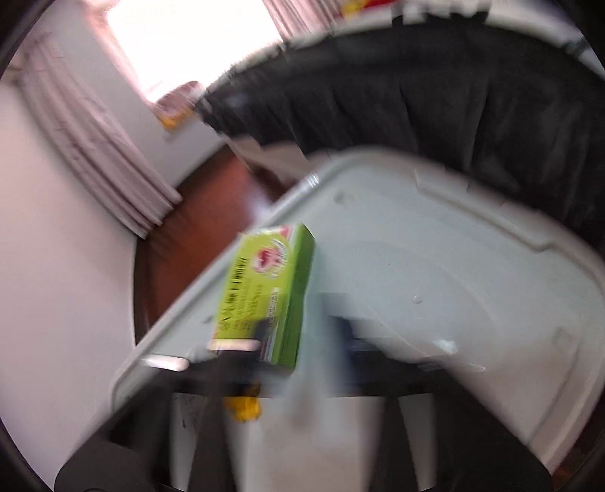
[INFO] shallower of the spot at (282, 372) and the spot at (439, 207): The spot at (282, 372).
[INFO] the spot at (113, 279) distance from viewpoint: 91cm.
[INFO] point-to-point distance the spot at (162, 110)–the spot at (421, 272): 210cm.
